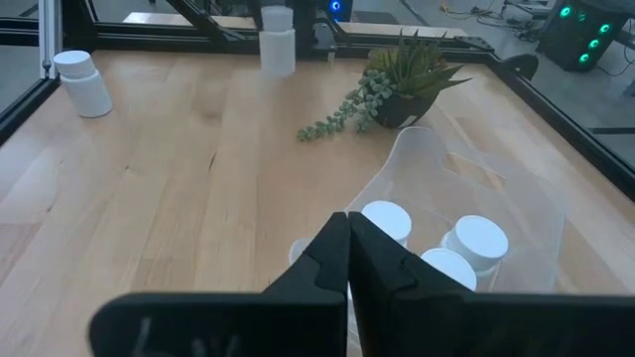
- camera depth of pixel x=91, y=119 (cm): 40
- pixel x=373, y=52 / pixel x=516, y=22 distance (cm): 400
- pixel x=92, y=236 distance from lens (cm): 28
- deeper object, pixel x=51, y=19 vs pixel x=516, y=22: pixel x=516, y=22
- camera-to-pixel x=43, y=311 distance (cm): 23
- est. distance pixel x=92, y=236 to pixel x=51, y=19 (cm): 38
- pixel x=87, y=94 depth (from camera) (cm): 38
